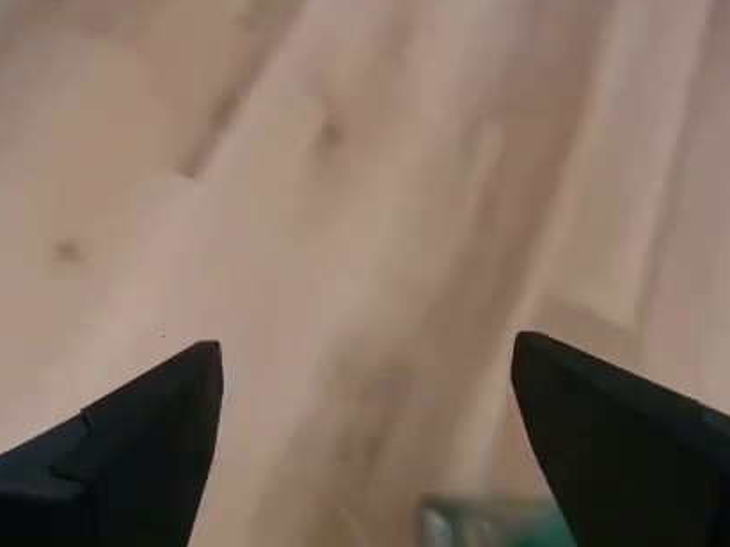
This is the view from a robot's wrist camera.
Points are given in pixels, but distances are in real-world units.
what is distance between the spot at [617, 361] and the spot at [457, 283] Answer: 8 centimeters
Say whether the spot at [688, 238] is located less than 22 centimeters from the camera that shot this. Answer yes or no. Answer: no
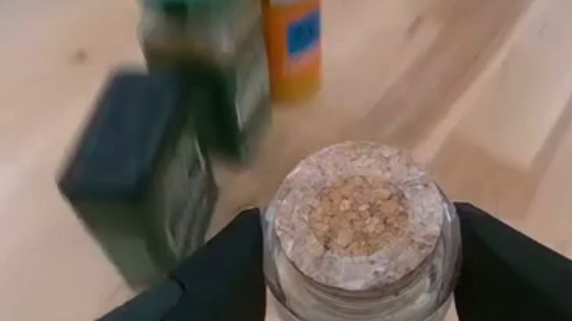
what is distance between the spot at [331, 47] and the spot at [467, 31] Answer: 9 centimeters
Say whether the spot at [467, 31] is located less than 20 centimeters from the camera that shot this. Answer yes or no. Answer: no
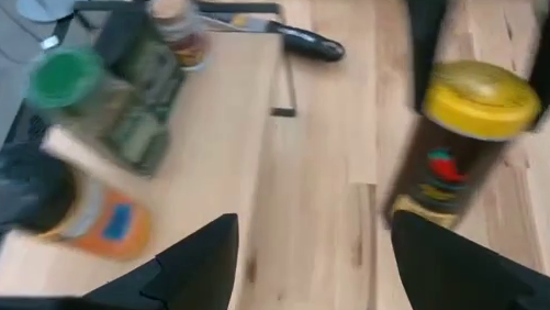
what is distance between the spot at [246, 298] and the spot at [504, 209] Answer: 31 centimeters
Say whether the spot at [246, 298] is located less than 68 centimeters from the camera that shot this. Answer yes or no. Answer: yes
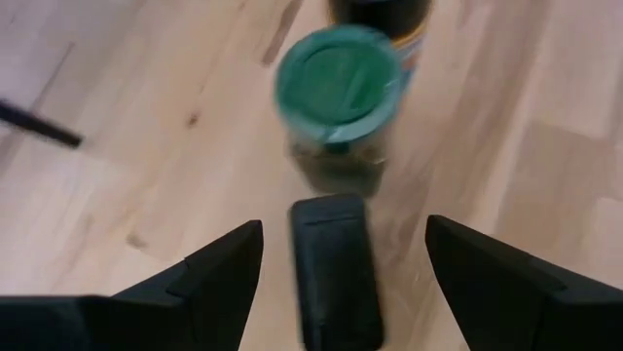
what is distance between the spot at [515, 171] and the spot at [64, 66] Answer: 35 centimeters
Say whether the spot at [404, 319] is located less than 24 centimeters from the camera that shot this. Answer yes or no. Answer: yes
